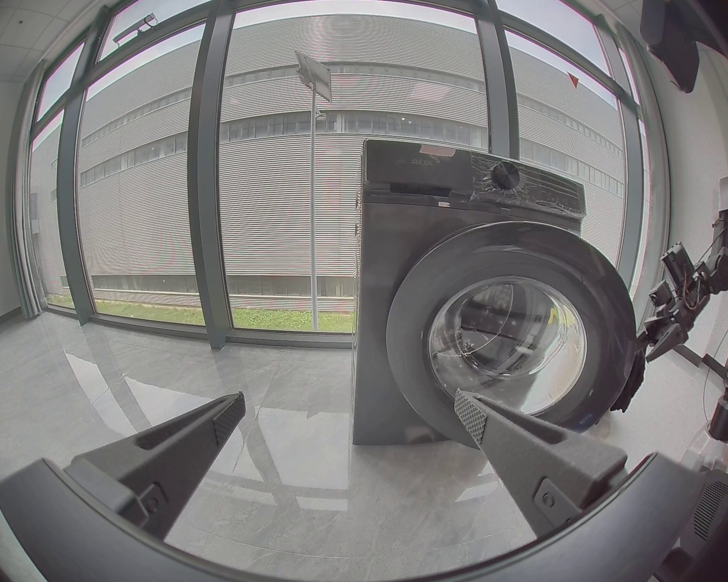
**Question:** The point at (254, 464) and the point at (218, 374): which of them is farther from the lens?
**Answer:** point at (218, 374)

**Question:** Could you estimate how far the point at (458, 176) is from the camera, in cm? Just the number.
**Answer:** 38.5

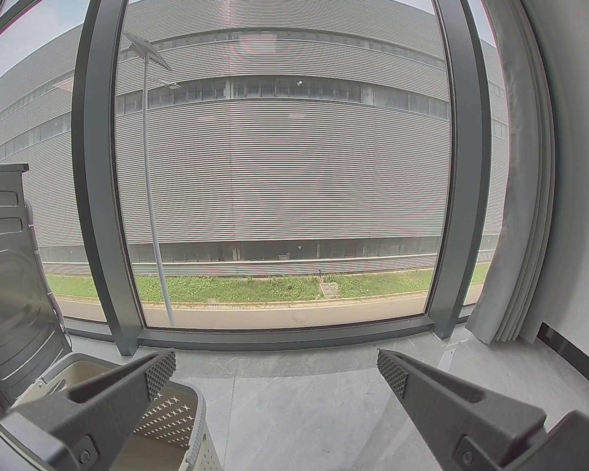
**Question:** The point at (342, 382) and the point at (313, 439): which of them is farther from the lens?
**Answer:** point at (342, 382)

**Question:** Could you estimate how far the point at (243, 178) is from the camera, in cm? Just the number.
**Answer:** 57.5

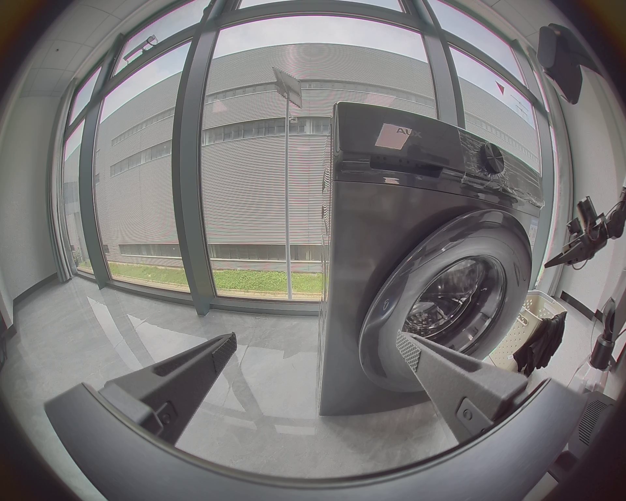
**Question:** The point at (339, 369) and the point at (275, 216): which of them is farther from the lens?
**Answer:** point at (275, 216)

**Question:** Could you estimate how far the point at (260, 366) is from the camera, in cm? Just the number.
**Answer:** 65.5

